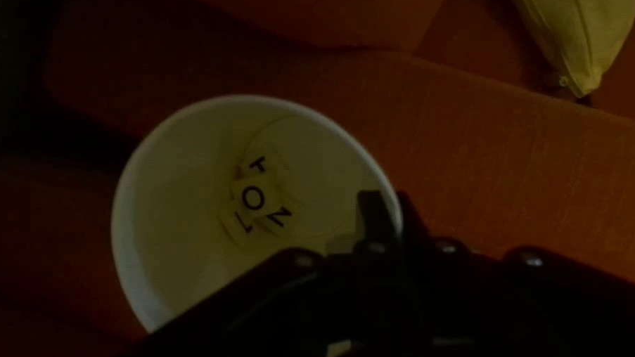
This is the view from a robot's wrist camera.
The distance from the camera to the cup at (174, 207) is 18.5cm.
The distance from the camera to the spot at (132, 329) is 27.9cm.
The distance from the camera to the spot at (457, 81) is 25.6cm.
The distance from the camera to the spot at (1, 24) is 30.8cm.
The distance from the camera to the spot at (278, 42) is 25.6cm.
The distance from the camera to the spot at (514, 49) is 42.5cm.
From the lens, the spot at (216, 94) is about 26.4cm away.
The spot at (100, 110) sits 27.9cm from the camera.
